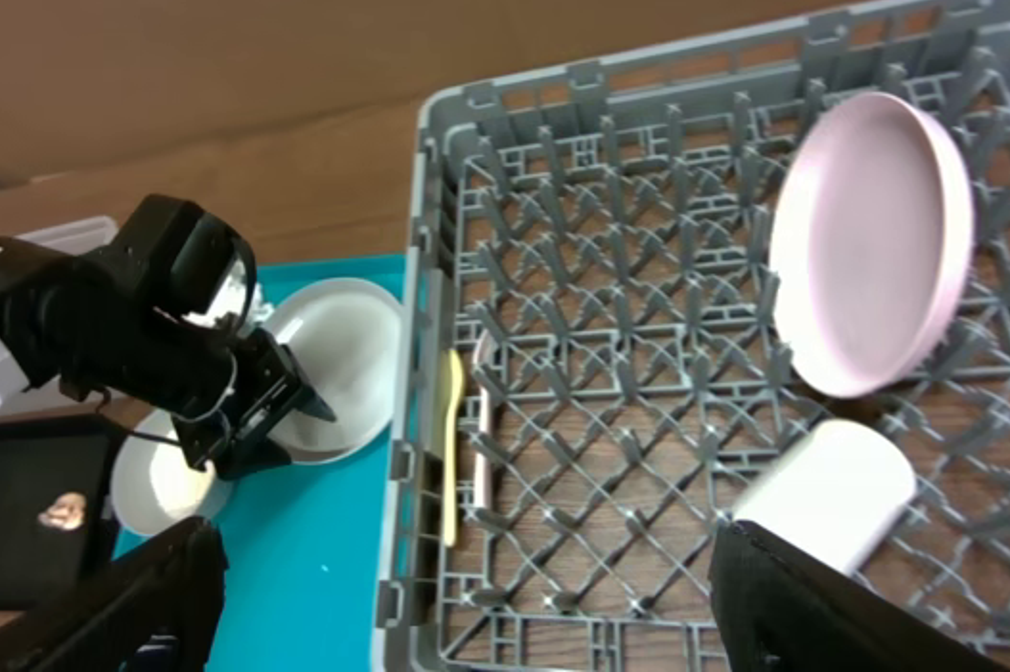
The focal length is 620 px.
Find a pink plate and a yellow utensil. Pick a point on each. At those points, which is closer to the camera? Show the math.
Pink plate: pixel (874, 215), depth ≈ 37.6 cm
Yellow utensil: pixel (453, 387), depth ≈ 51.5 cm
Depths: 37.6 < 51.5
Answer: pink plate
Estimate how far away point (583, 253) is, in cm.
55.6
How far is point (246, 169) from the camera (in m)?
0.77
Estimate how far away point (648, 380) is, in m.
0.50
